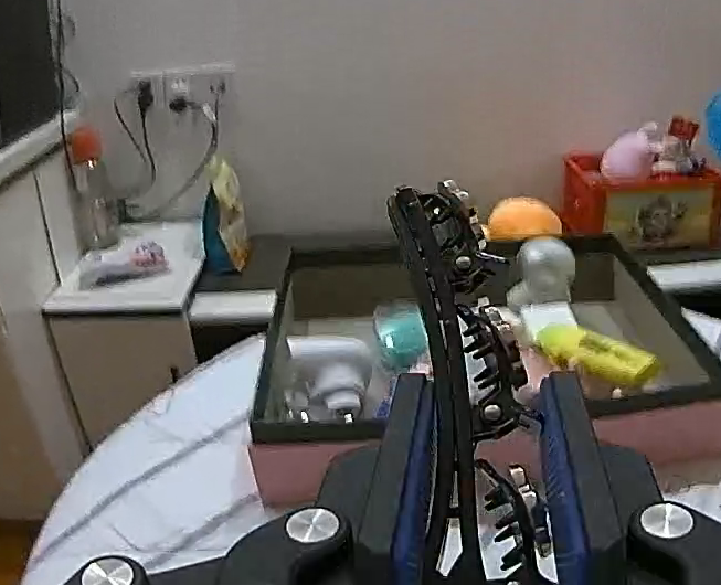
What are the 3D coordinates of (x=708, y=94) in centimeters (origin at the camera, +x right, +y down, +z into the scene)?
(81.2, -46.1, 140.2)

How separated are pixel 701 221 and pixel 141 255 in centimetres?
115.9

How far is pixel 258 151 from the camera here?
147.1cm

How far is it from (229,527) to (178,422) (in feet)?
0.356

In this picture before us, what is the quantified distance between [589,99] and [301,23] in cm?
65.7

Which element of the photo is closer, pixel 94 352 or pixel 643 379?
pixel 643 379

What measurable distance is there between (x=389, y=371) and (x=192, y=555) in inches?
7.47

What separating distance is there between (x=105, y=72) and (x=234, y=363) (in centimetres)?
112.8

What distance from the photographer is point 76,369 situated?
1275 millimetres

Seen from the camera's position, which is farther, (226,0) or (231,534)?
(226,0)

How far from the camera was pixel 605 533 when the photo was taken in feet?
0.251

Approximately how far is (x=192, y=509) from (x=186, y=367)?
3.024 feet

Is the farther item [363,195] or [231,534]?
[363,195]

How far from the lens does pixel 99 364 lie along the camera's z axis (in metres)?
1.266

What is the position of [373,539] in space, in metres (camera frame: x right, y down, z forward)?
(0.001, 0.031, 0.082)

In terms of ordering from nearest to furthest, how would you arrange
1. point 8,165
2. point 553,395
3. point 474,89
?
point 553,395 → point 8,165 → point 474,89

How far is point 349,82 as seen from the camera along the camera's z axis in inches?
55.16

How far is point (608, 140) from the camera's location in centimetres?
145.5

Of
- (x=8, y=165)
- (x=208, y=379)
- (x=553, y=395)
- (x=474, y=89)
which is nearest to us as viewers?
(x=553, y=395)

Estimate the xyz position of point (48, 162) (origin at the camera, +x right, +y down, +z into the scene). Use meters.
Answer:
(-0.637, -0.239, 1.251)

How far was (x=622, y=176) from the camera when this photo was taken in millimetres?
1321

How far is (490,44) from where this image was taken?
1.362 metres

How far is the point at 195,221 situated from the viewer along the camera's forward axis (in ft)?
4.959
